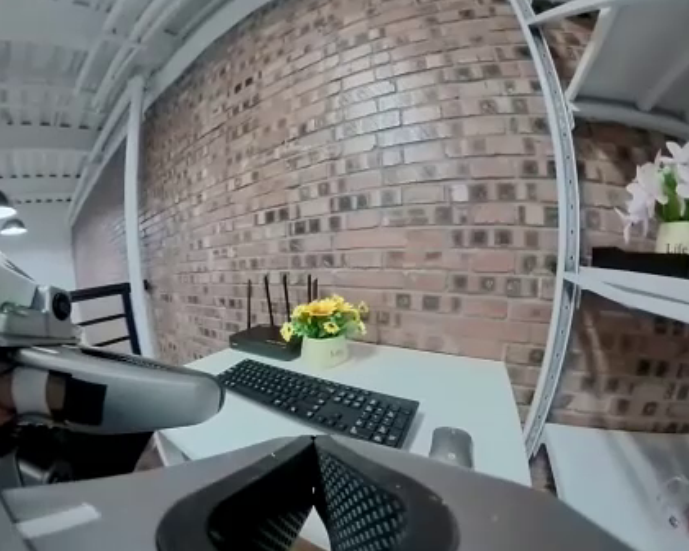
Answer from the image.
Input: Does this frame include the mouse?
Output: yes
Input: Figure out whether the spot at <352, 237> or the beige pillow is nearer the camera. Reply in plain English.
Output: I can't tell, because I don't see any beige pillow.
Input: What distance separates the spot at <513, 424> from the camera, in mm? Roughly is fine. Reply in plain English.
Output: About 344 millimeters.
